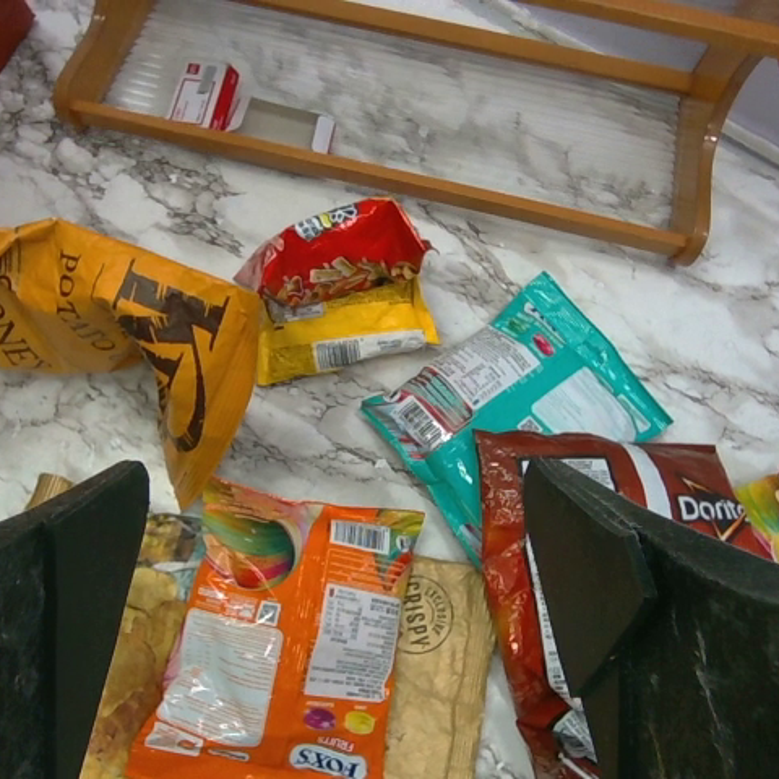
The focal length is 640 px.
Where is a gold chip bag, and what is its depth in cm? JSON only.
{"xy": [447, 640], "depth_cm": 38.3}
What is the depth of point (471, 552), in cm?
38.8
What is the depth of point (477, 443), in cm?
37.9
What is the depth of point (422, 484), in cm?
42.1
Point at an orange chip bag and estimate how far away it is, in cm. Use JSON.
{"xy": [276, 682], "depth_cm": 33.6}
